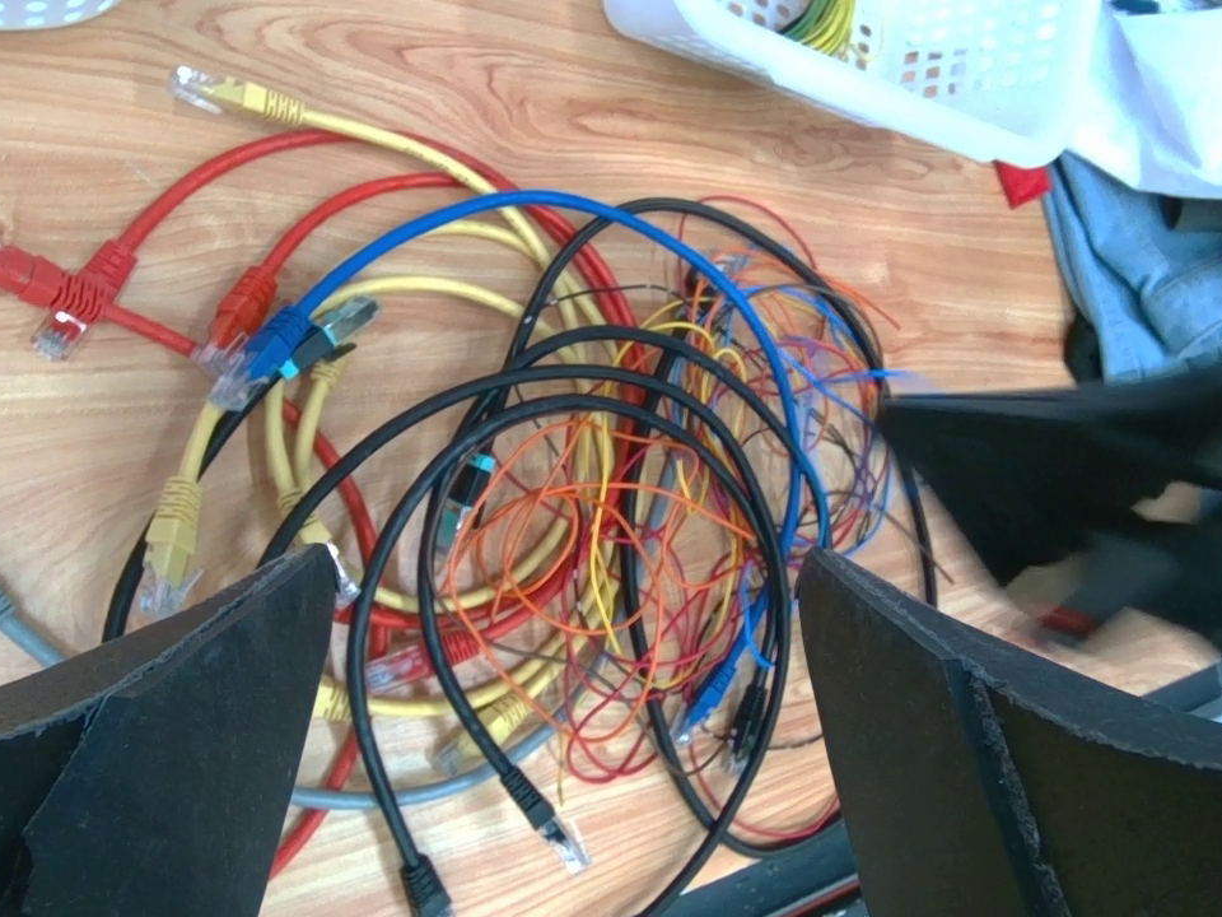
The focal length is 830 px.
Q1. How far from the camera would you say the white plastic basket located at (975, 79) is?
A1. 44cm

